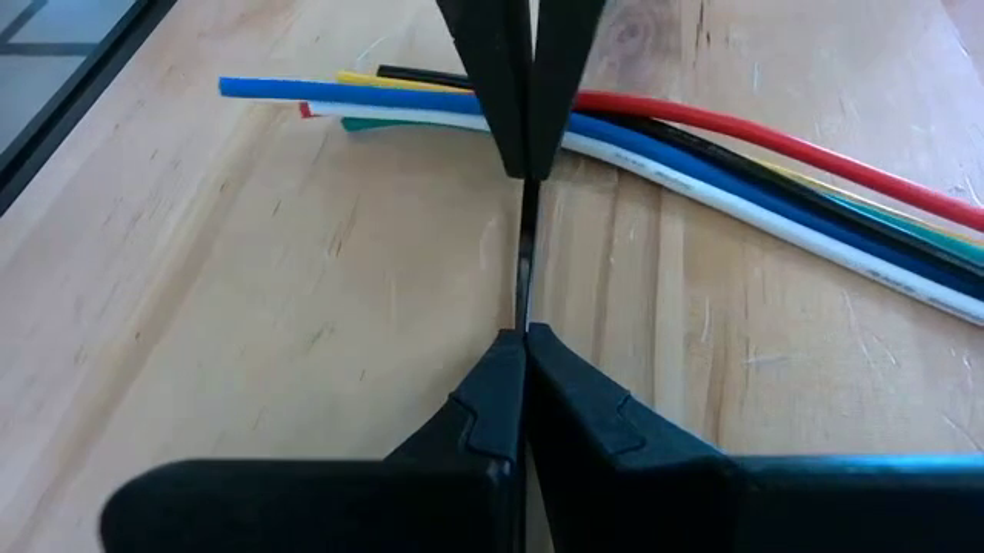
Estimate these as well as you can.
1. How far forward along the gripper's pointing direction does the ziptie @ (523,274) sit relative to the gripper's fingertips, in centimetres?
1.1cm.
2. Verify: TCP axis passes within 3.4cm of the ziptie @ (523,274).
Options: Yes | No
Yes
